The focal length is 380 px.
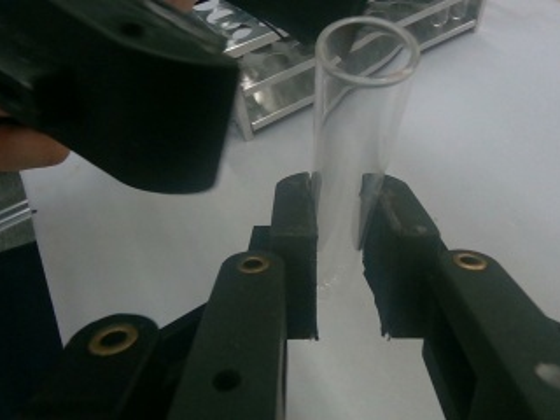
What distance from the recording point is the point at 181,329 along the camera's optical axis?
6.9 cm

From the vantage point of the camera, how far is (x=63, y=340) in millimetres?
211

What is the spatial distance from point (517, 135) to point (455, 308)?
0.244 m

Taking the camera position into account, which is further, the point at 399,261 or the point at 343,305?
the point at 343,305

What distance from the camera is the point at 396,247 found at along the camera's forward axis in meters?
0.075

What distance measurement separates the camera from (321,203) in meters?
0.083

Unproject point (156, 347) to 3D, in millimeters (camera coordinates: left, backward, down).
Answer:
(19, -60, 21)

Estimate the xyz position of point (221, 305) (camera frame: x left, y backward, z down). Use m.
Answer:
(0.009, -0.063, 0.016)

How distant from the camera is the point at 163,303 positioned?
0.216m

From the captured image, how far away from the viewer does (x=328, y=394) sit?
17.4cm

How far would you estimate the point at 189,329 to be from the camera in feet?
0.229

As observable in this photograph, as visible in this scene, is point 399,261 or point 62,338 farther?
point 62,338

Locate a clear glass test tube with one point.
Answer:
(352,158)

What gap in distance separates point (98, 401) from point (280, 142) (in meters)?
0.243

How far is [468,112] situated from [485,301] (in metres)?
0.254

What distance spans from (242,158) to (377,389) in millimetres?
174

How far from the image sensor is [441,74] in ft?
0.997

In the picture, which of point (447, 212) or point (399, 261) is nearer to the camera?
point (399, 261)
